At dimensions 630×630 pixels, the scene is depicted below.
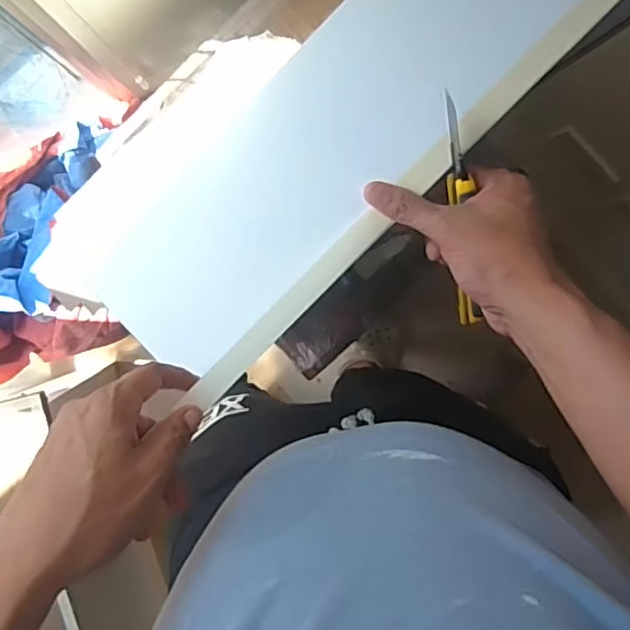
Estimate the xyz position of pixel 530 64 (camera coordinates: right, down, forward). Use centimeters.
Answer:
(14.5, -17.3, 39.7)

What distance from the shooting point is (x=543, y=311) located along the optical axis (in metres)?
0.372

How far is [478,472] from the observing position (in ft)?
1.109

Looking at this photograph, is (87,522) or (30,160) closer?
(87,522)

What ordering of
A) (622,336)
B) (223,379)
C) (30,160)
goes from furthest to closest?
(30,160)
(223,379)
(622,336)

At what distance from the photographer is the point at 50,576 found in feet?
0.920

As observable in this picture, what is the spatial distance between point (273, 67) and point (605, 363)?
2.037 ft

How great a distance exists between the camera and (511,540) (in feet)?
0.968

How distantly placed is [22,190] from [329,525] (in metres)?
1.046

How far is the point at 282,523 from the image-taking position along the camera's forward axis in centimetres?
31.6

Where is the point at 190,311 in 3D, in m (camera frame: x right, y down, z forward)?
(-0.217, -0.009, 0.968)

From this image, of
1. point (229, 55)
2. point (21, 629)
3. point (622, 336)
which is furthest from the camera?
point (229, 55)

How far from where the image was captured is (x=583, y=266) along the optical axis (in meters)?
1.374

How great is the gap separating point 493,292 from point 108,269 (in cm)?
69.1

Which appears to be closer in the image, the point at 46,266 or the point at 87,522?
the point at 87,522

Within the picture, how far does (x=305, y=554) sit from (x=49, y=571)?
0.124 metres

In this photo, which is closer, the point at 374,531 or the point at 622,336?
the point at 374,531

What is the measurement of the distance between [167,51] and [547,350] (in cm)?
95.8

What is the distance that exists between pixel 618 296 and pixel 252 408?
3.383 feet

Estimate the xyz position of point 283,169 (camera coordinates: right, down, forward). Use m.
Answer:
(-0.051, -0.230, 0.871)

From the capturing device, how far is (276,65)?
789mm

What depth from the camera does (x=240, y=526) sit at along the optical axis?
1.094 ft

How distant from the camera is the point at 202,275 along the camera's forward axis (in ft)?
3.099
